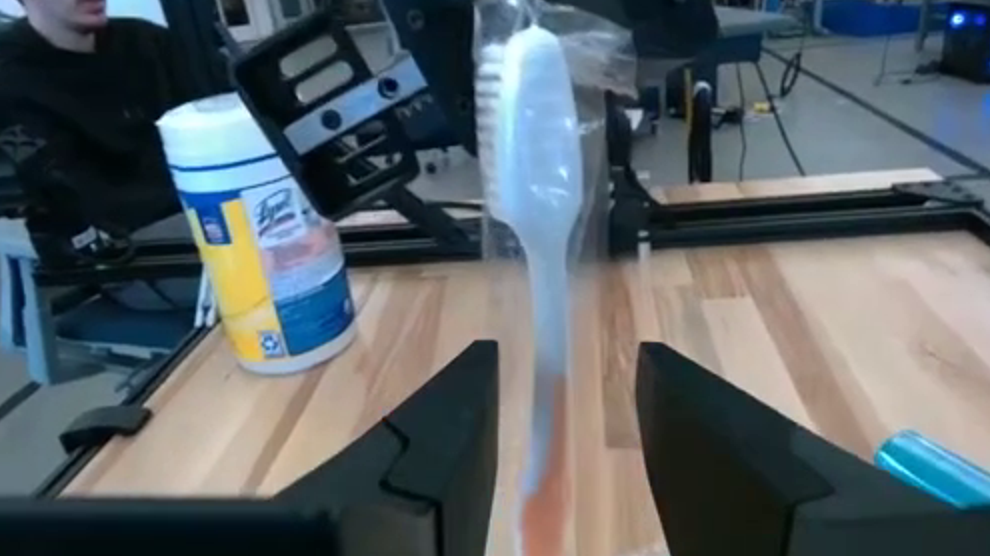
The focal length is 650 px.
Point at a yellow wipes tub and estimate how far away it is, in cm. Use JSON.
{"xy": [269, 243], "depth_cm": 48.2}
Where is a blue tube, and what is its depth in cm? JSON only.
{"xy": [913, 457], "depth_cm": 35.4}
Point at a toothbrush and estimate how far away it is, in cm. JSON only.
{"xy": [531, 157], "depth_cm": 10.0}
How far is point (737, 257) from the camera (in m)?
0.63
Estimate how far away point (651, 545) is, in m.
0.34
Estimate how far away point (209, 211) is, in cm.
46.7
